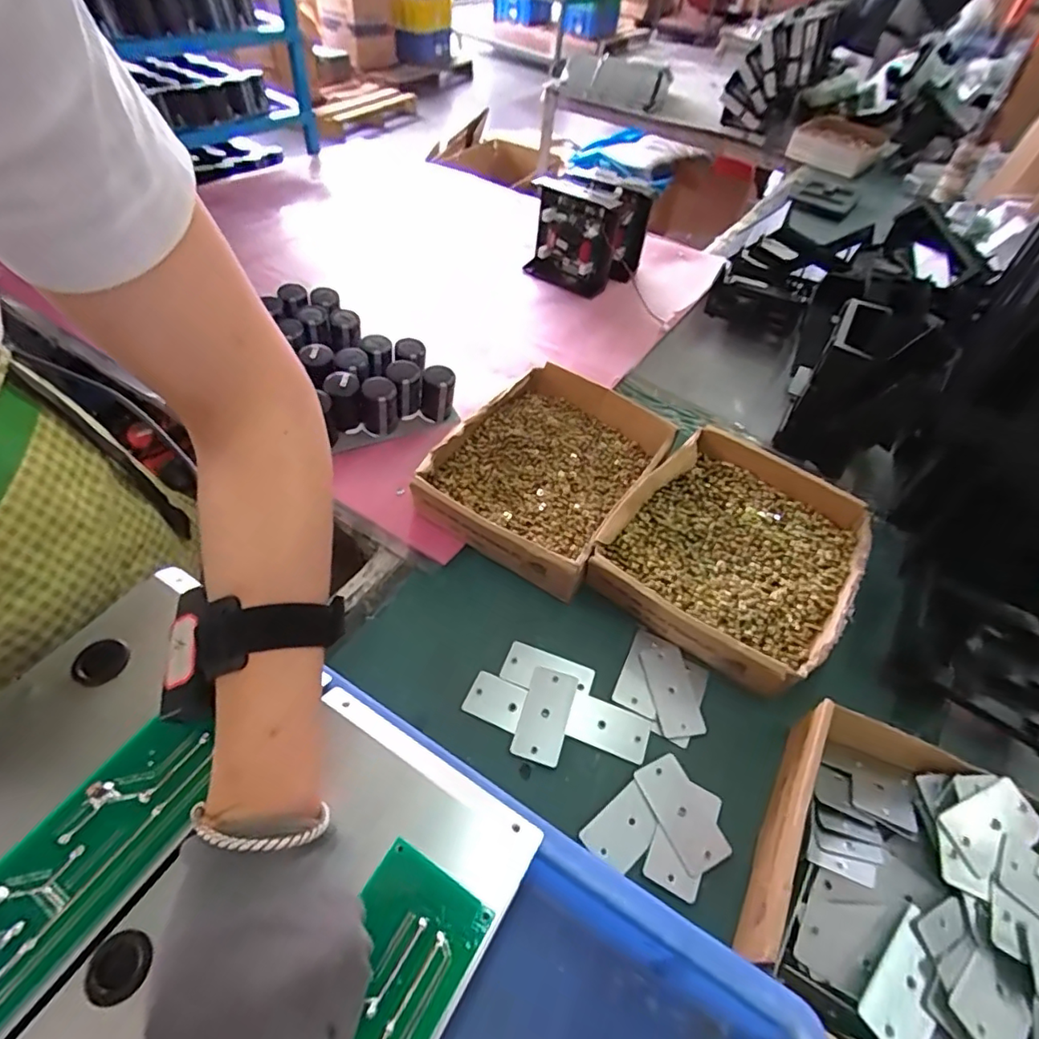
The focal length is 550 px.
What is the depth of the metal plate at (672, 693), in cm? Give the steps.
Opposite edges: (658, 647), (686, 738)
Physical span ≈ 7.4 cm
Apparent span = √((686 − 658)² + (738 − 647)²) = 95 px
Depth = focal length × physical span ÷ apparent span = 550 × 7.4 ÷ 95 = 42.8 cm
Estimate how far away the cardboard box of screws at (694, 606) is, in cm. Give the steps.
Opposite edges: (620, 504), (843, 630)
Physical span ≈ 23.0 cm
Apparent span = √((843 − 620)² + (630 − 504)²) = 256 px
Depth = focal length × physical span ÷ apparent span = 550 × 23.0 ÷ 256 = 49.4 cm
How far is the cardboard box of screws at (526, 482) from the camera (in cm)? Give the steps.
Opposite edges: (595, 383), (482, 555)
Physical span ≈ 20.2 cm
Apparent span = √((595 − 482)² + (555 − 383)²) = 206 px
Depth = focal length × physical span ÷ apparent span = 550 × 20.2 ÷ 206 = 53.9 cm
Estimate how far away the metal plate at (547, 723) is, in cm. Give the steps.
Opposite edges: (559, 672), (531, 762)
Physical span ≈ 7.0 cm
Apparent span = √((559 − 531)² + (762 − 672)²) = 94 px
Depth = focal length × physical span ÷ apparent span = 550 × 7.0 ÷ 94 = 41.0 cm
